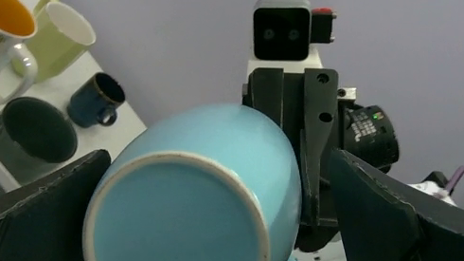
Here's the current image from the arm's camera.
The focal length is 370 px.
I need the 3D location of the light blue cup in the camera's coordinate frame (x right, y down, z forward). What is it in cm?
(-1.1, 2.6, 9.6)
